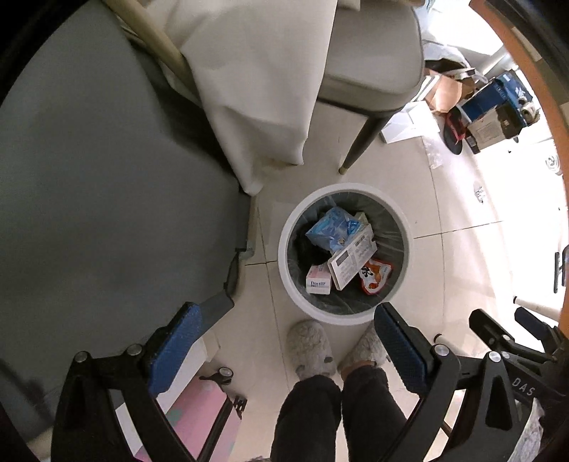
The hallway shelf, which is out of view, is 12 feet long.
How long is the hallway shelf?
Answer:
12 feet
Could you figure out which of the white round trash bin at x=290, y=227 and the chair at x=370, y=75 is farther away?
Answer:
The white round trash bin.
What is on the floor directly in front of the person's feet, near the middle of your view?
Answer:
It is a round trash bin with a white rim.
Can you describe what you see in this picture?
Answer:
A round bin with a dark liner and some discarded packaging sits on a pale tiled floor, with someone's feet in front of it, a grey seat behind it and parts of a gripper at the bottom of the view.
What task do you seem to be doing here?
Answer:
Possibly handling trash at a bin
